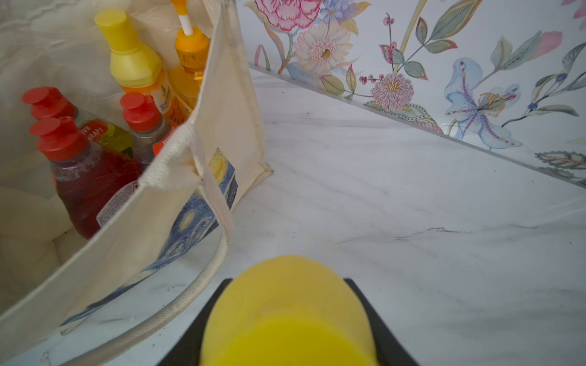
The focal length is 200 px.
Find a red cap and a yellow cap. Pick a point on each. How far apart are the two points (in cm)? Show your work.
Red cap: pixel (141, 113), depth ≈ 19.3 cm
Yellow cap: pixel (113, 22), depth ≈ 18.7 cm
Gap in the image plane ≈ 8.0 cm
Depth gap = 19.3 - 18.7 = 0.6 cm
Straight-line distance = √(gap in the image plane² + depth gap²) = √(8.0² + 0.6²) = 8.0 cm
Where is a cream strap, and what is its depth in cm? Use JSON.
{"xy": [169, 174], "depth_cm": 10.3}
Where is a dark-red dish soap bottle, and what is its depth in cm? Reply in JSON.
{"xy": [96, 176], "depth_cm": 19.6}
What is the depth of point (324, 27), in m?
0.45
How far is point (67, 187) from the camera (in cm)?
18.4
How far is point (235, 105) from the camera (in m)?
0.19
